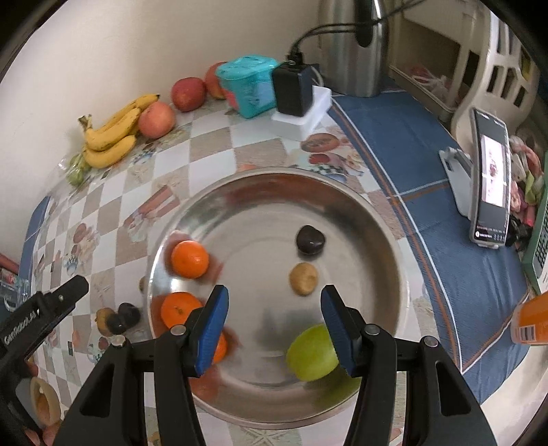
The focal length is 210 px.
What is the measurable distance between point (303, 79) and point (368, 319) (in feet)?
0.837

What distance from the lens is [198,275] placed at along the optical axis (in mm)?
190

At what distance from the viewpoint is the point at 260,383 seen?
155mm

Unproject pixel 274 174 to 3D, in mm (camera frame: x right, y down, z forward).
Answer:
(1, -61, 202)

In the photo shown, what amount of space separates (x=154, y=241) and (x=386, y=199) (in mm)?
277

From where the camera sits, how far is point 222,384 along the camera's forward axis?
152 millimetres

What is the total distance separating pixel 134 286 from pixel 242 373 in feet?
0.541

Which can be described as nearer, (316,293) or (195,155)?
(316,293)

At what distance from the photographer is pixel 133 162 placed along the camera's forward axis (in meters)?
0.308

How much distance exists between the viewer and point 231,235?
0.709 feet

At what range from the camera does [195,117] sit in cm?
32.9

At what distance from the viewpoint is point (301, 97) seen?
20.8cm

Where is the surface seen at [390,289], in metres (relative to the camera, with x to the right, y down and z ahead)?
(0.097, 0.044, 0.150)

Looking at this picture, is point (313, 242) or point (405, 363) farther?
point (313, 242)

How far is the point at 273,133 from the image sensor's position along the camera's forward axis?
27.3 centimetres

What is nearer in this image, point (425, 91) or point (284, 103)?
point (284, 103)

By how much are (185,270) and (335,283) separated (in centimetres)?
13.9
